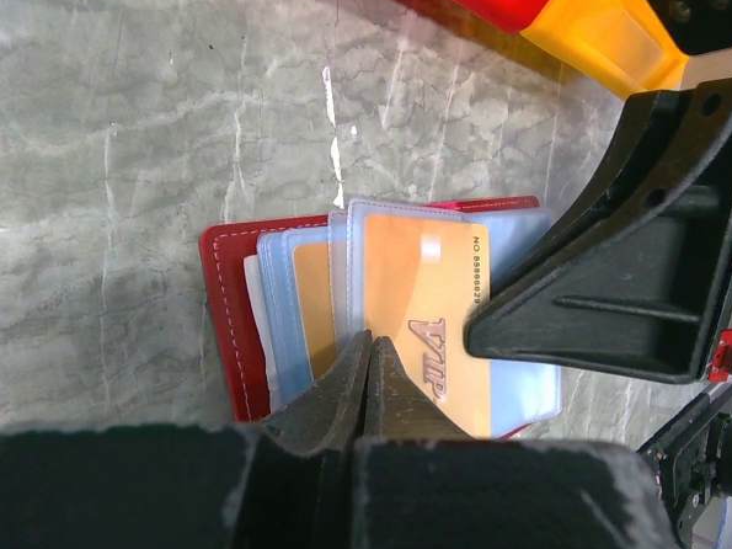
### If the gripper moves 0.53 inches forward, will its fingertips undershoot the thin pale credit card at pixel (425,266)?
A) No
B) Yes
B)

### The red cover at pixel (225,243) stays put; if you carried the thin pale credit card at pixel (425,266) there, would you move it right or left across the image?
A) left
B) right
A)

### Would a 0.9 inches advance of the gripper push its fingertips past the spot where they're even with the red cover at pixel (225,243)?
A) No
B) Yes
B)

